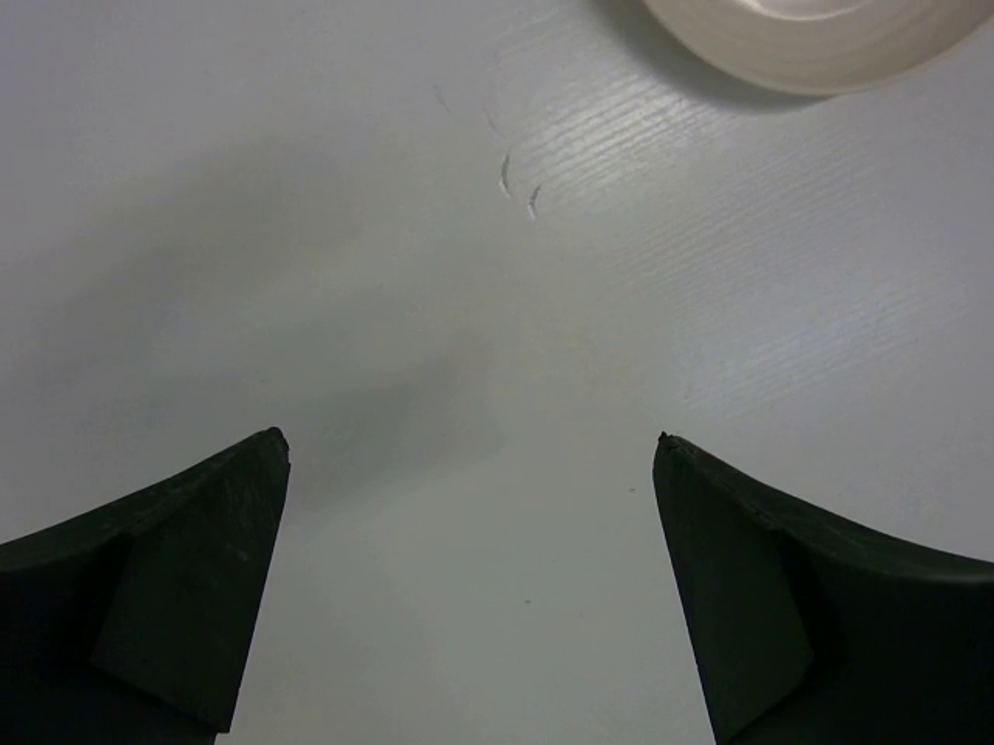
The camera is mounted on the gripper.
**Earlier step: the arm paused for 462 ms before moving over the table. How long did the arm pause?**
462 ms

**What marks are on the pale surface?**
small scratches and dark specks

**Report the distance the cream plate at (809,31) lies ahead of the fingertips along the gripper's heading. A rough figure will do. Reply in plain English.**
Roughly 181 mm.

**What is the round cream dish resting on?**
a pale, whitish surface

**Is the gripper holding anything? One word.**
No

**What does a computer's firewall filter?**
network traffic

